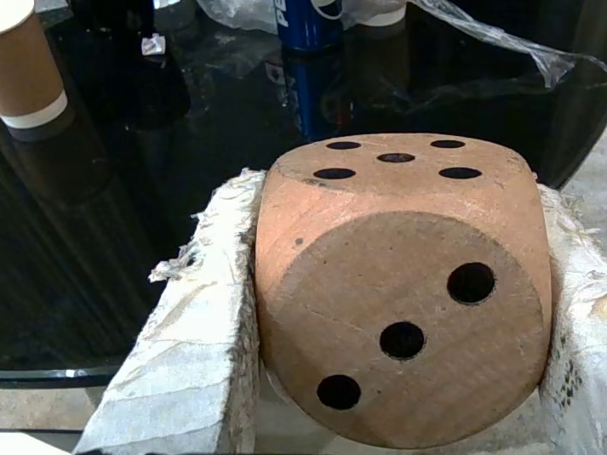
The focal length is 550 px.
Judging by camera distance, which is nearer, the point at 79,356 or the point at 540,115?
the point at 79,356

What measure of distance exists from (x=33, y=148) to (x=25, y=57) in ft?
0.25

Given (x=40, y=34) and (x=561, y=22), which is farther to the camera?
(x=561, y=22)

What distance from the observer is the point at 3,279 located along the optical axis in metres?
0.39

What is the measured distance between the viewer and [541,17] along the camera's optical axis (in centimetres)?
54.6

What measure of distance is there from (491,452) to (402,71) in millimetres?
490

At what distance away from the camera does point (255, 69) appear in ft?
1.75

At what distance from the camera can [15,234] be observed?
42.1 cm

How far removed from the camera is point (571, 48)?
509mm

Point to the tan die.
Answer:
(403,293)

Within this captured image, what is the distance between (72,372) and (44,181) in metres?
0.19

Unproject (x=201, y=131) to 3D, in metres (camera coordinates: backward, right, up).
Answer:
(-0.483, -0.088, 0.083)

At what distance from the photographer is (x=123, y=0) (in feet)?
1.77

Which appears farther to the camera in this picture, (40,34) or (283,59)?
(283,59)

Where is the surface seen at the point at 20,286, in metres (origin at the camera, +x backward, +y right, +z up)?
(-0.388, -0.193, -0.040)

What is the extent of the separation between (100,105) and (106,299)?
22.7 cm

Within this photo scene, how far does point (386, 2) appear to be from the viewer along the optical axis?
0.54 metres

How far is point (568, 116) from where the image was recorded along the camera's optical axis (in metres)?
0.45
